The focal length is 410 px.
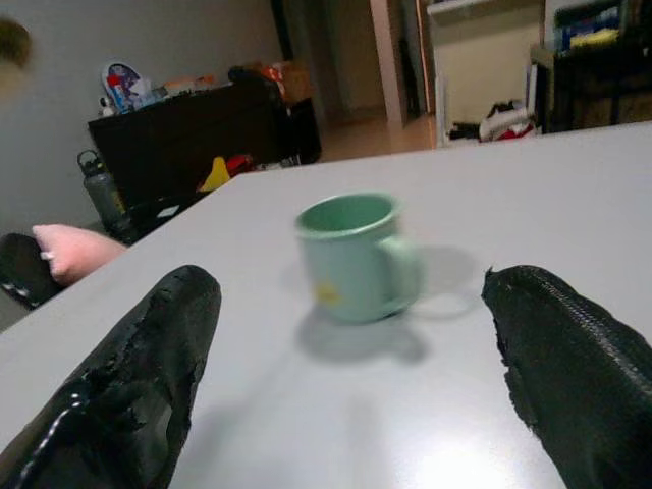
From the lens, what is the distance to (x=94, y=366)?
6.2 centimetres

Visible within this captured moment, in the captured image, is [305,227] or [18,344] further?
[18,344]

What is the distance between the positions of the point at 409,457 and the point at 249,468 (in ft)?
0.292

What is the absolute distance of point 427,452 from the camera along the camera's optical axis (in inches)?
8.54

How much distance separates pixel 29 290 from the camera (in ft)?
2.384

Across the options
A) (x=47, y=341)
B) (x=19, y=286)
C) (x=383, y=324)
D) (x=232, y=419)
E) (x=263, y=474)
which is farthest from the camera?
(x=19, y=286)

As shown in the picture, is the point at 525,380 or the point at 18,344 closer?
the point at 525,380

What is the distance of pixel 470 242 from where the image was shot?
39.8 cm

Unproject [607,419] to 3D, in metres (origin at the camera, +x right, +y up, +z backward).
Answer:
(0.042, -0.026, -0.062)

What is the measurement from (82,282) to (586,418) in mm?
594

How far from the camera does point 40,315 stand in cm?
48.2

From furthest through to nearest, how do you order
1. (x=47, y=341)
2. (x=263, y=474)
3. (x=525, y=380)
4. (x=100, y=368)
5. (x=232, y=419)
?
(x=47, y=341) > (x=232, y=419) > (x=263, y=474) > (x=525, y=380) > (x=100, y=368)

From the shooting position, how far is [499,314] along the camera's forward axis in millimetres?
95

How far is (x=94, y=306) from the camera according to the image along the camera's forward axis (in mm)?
466

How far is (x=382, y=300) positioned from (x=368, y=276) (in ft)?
0.081

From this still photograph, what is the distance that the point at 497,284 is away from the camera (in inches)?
3.77

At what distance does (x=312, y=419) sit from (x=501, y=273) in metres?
0.193

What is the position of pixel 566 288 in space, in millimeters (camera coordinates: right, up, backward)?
(47, -9, -79)

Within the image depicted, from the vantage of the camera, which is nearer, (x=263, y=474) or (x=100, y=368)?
(x=100, y=368)

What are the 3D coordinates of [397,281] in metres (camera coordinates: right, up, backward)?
(0.053, -0.028, -0.298)

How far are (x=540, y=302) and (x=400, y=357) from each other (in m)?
0.215

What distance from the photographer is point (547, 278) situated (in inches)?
3.27

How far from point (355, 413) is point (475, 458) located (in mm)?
72
